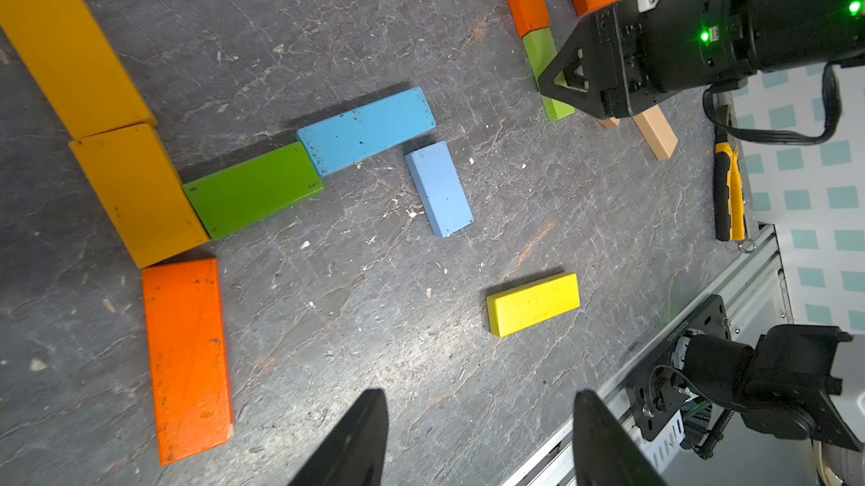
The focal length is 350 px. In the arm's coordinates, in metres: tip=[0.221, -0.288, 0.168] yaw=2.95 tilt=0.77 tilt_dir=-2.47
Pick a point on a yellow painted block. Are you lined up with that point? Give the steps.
Yellow painted block: pixel (88, 64)
Going straight down, the gripper lands at: (350, 316)
Error right in the picture ≈ -0.122 m
Error up in the picture ≈ 0.119 m
Picture right, in the arm's axes = (cos(yaw), sin(yaw)) = (cos(2.95), sin(2.95)) = (-0.982, 0.190)
Picture up, in the arm's axes = (-sin(yaw), cos(yaw)) = (-0.190, -0.982)
Move = error right * picture right + error up * picture up = -0.122 * (-0.982, 0.190) + 0.119 * (-0.190, -0.982) = (0.097, -0.140) m
New position = tip + move = (0.221, -0.288) + (0.097, -0.140) = (0.318, -0.428) m
Length of the move = sqrt(0.097^2 + (-0.140)^2) = 0.170 m
Lined up (within 0.02 m)? 0.170 >= 0.02, so no
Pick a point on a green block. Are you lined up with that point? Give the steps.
Green block: pixel (266, 184)
Going straight down, the gripper lands at: (350, 316)
Error right in the picture ≈ -0.050 m
Error up in the picture ≈ 0.074 m
Picture right, in the arm's axes = (cos(yaw), sin(yaw)) = (cos(2.95), sin(2.95)) = (-0.982, 0.190)
Picture up, in the arm's axes = (-sin(yaw), cos(yaw)) = (-0.190, -0.982)
Move = error right * picture right + error up * picture up = -0.050 * (-0.982, 0.190) + 0.074 * (-0.190, -0.982) = (0.035, -0.082) m
New position = tip + move = (0.221, -0.288) + (0.035, -0.082) = (0.256, -0.370) m
Length of the move = sqrt(0.035^2 + (-0.082)^2) = 0.089 m
Lined up (within 0.02 m)? 0.089 >= 0.02, so no
